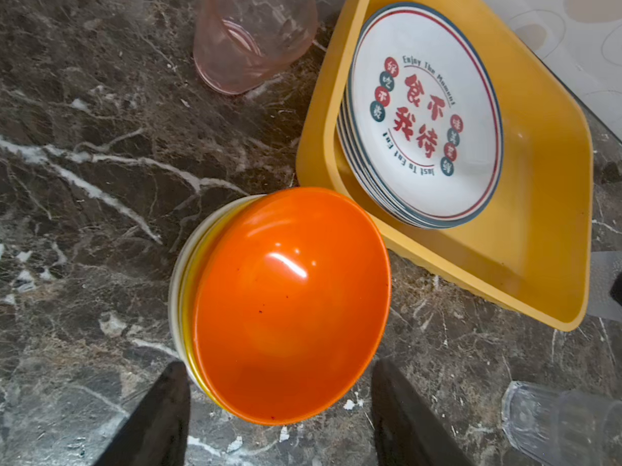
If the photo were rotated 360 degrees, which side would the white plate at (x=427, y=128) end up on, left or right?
Right

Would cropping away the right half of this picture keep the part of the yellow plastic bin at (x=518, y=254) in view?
No

